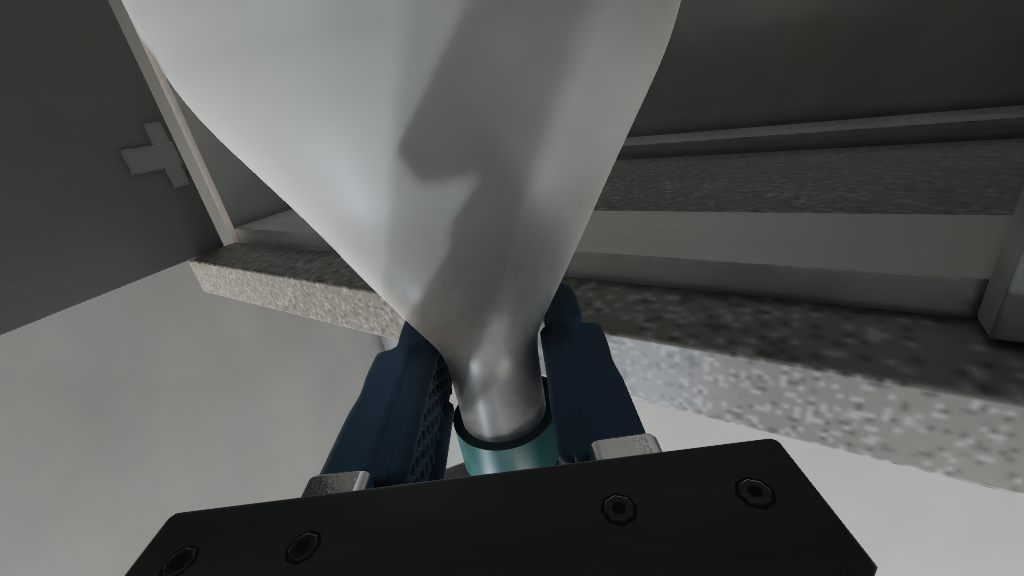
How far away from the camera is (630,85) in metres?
0.079

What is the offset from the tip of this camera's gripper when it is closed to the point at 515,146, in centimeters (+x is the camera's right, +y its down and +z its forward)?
(0.6, -4.0, -7.4)

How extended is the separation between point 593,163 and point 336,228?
0.184ft

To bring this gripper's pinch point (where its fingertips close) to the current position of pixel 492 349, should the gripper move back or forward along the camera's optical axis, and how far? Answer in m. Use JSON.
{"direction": "back", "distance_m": 0.047}

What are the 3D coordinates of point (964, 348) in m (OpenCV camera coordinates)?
(0.165, 0.022, 0.155)

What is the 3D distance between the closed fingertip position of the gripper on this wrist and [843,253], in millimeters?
168

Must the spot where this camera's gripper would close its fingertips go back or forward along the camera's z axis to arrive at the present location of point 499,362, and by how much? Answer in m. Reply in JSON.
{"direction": "back", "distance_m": 0.042}

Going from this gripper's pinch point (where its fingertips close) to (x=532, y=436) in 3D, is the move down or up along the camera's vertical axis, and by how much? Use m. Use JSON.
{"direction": "down", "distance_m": 0.030}

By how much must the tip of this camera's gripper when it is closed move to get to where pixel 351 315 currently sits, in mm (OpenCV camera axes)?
(-117, 7, 169)

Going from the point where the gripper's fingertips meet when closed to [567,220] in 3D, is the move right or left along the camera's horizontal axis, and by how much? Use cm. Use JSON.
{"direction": "right", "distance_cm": 1.8}

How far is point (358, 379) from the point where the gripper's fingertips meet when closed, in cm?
120.5

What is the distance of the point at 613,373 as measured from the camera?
9.7 centimetres

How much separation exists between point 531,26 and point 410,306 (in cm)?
6.2

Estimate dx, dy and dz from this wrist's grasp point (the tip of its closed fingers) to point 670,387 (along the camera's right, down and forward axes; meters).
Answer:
(0.080, 0.032, 0.045)

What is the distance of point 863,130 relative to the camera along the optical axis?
1.415 ft

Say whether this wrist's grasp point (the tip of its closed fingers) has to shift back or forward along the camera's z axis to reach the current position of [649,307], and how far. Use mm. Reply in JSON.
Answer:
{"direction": "forward", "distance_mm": 62}

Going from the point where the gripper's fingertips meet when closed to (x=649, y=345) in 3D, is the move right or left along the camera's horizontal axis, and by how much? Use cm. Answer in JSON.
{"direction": "right", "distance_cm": 6.8}

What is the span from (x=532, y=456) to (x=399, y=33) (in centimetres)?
11.1

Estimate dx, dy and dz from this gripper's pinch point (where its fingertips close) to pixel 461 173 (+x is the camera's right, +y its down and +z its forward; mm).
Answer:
(-4, -36, -72)

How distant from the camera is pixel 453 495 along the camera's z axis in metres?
0.062
